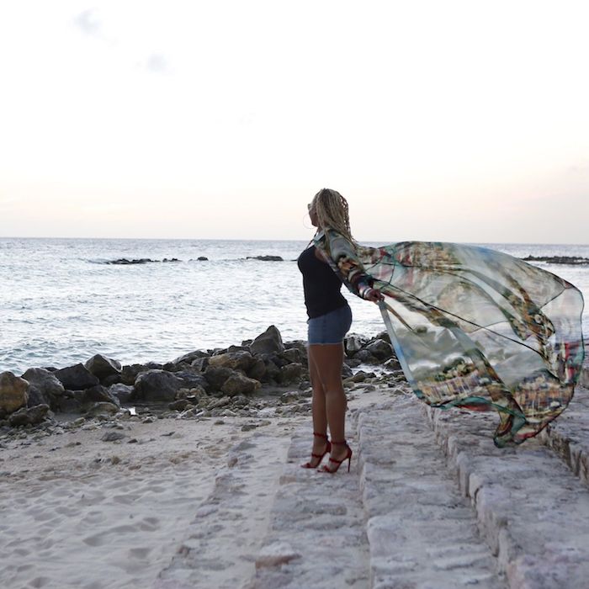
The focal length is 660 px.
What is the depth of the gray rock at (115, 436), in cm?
857.0
